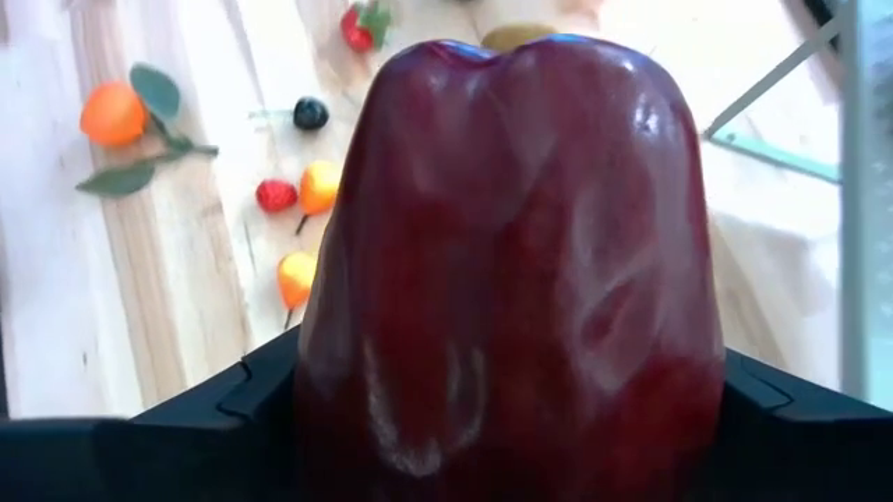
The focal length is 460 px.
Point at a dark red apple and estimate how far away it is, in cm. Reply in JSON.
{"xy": [509, 374], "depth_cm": 5.8}
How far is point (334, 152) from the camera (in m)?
0.342
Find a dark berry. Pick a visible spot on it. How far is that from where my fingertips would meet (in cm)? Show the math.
Where the fingertips would meet: at (487, 324), depth ≈ 10.9 cm
Dark berry: at (311, 113), depth ≈ 33.0 cm
Forward = object depth - fingertip depth = 33.0 - 10.9 = 22.1 cm
Right of the fingertips ≈ -10.6 cm
Down from the fingertips ≈ -11.6 cm
Straight-line distance = √(forward² + right² + down²) = √(22.1² + (-10.6)² + (-11.6)²) = 27.1 cm
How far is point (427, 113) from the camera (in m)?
0.064
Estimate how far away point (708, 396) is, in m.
0.063
